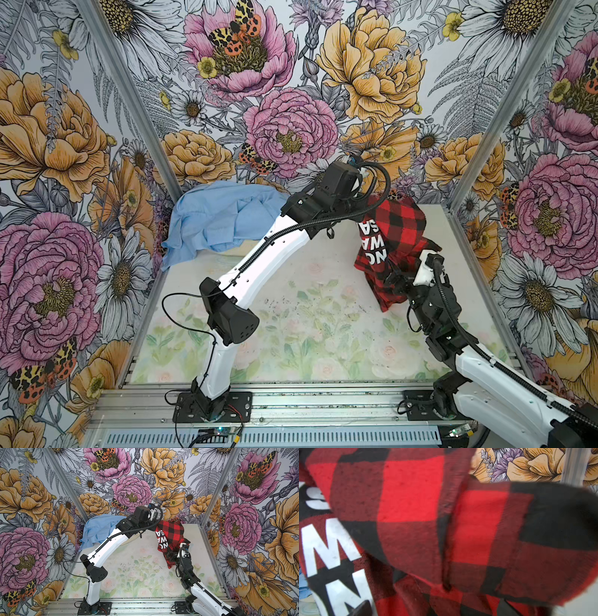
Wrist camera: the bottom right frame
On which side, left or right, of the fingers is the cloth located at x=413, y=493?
left
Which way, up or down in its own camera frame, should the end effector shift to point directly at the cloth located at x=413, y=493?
up
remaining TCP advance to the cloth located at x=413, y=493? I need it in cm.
1.7
